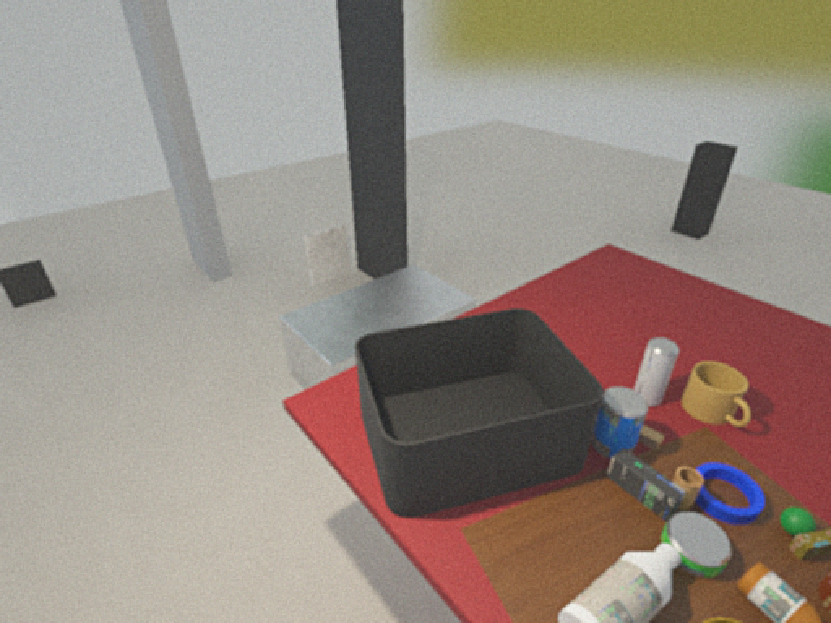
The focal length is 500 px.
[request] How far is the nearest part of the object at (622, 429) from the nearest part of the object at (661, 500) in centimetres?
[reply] 1.6 cm
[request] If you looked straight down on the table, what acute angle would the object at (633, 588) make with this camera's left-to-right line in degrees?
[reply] 35°
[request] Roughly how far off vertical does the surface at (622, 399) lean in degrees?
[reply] 90°
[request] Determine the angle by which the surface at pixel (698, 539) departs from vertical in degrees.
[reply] 90°
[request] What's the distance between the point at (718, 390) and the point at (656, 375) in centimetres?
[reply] 10.4 cm
